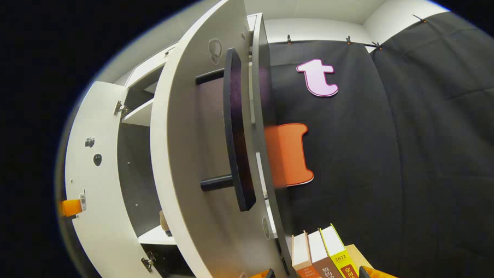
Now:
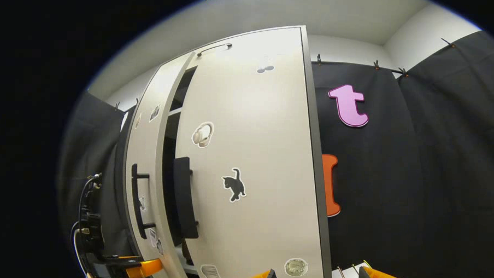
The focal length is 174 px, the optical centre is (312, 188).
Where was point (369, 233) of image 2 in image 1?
[344, 201]
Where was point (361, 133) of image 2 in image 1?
[331, 102]
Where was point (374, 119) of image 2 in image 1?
[345, 89]
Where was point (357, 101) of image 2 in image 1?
[326, 73]
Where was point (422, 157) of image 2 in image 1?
[396, 124]
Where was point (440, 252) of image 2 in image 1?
[422, 221]
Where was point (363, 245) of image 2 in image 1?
[339, 213]
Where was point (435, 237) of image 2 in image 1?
[415, 205]
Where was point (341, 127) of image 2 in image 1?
[310, 98]
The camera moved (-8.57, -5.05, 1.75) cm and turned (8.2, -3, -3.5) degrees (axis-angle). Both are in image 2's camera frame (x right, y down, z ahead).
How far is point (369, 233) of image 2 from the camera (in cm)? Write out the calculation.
Same point in image 1: (344, 201)
Lens distortion: too large to triangulate
Depth by eye ≈ 79.9 cm
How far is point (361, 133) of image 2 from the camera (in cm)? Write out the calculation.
Same point in image 1: (331, 102)
Lens distortion: too large to triangulate
Depth by eye ≈ 80.8 cm
